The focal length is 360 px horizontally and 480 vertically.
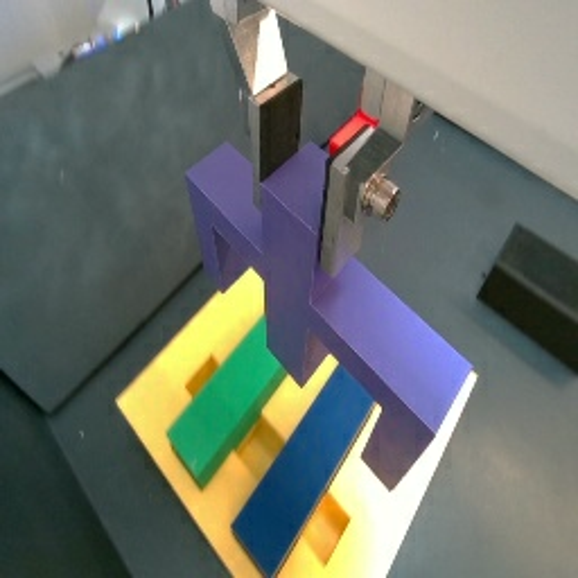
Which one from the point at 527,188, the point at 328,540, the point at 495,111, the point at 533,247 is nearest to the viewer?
the point at 495,111

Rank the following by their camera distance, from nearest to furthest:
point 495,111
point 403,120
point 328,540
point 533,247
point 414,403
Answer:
point 495,111
point 403,120
point 414,403
point 328,540
point 533,247

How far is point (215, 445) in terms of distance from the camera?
0.26m

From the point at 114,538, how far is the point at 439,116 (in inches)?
25.24

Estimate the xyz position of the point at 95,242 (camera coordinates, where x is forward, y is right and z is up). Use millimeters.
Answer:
(367, -195, 38)

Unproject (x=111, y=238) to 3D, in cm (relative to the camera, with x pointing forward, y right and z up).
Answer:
(37.6, -18.2, 4.3)

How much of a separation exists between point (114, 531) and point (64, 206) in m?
0.24

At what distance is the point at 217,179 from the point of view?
198mm

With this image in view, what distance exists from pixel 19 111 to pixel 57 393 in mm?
206

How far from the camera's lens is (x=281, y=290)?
0.18m

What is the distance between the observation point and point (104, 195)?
1.219 feet

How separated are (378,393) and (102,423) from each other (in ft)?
1.00

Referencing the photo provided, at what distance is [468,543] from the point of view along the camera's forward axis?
307 mm

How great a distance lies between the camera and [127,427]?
0.35 meters

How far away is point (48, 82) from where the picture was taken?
1.124ft

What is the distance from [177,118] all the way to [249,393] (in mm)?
270

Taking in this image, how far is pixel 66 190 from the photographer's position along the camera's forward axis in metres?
0.35

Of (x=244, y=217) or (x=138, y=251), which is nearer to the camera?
(x=244, y=217)

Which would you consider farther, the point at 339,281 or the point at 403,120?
the point at 339,281

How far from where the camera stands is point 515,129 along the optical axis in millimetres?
60

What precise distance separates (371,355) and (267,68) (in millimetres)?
95

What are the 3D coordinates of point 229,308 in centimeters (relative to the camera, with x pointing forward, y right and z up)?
(35.0, -5.2, -1.2)

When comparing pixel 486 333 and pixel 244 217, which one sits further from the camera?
pixel 486 333
